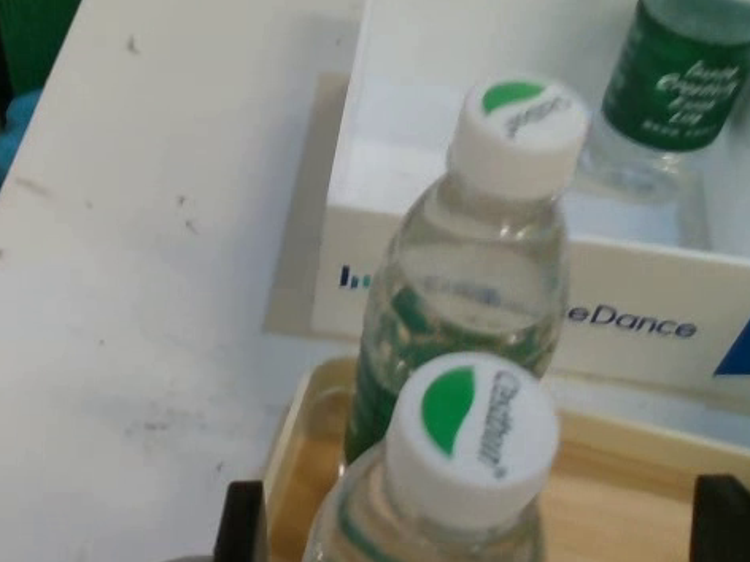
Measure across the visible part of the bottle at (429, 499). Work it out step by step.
Real size ≈ 4.6 cm
Edges: (346, 472), (540, 537)
Apparent size = sqrt((540 - 346)^2 + (537 - 472)^2) = 205 px
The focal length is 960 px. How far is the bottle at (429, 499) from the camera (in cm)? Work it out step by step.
Distance from the camera = focal length * real size / apparent size = 960 * 4.6 / 205 = 21.5 cm
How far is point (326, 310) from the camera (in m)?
0.44
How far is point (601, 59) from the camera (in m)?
0.53
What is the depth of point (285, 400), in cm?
42.3
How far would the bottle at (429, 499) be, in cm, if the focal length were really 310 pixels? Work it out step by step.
Distance from the camera = focal length * real size / apparent size = 310 * 4.6 / 205 = 7.0 cm
